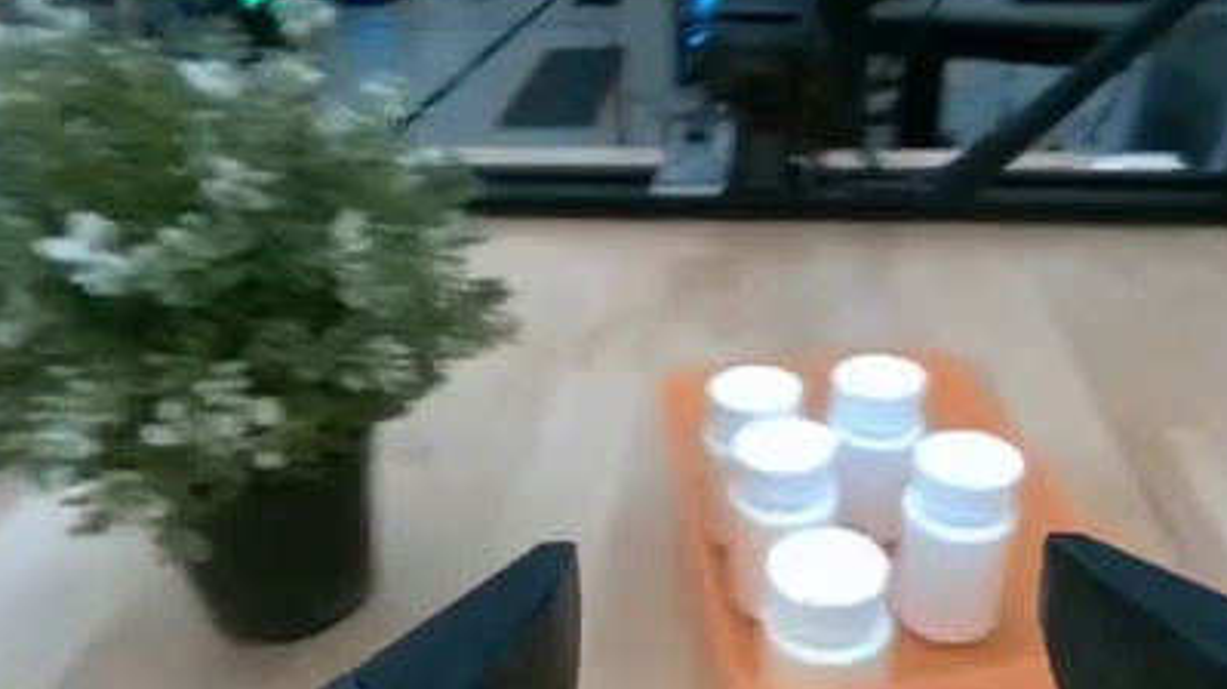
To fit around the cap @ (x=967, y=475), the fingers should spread 3 cm.
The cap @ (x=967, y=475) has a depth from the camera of 34 cm.
